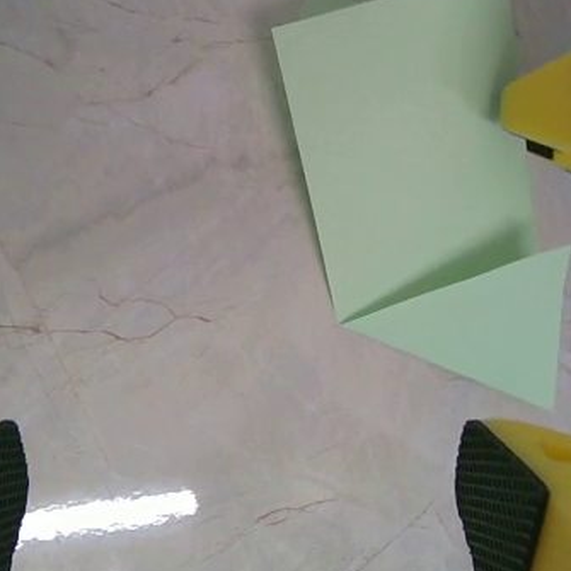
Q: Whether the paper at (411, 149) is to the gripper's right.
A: Yes.
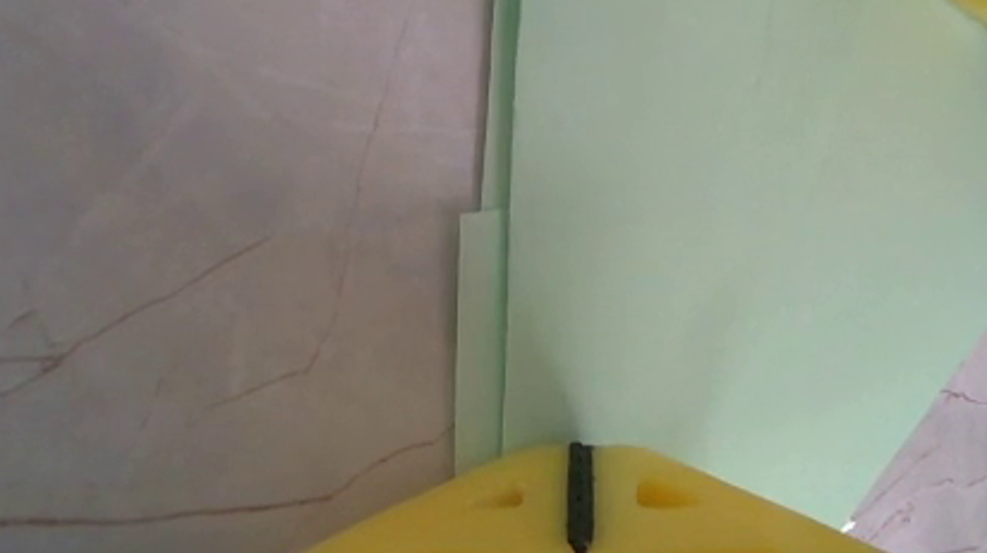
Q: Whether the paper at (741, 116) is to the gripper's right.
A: Yes.
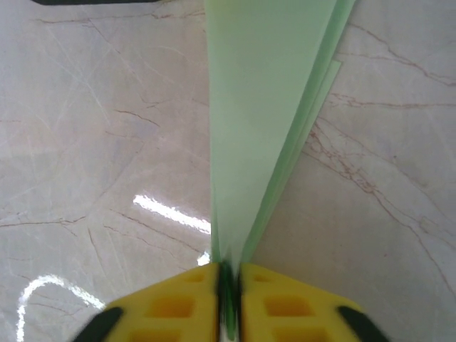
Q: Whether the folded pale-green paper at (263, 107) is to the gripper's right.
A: Yes.
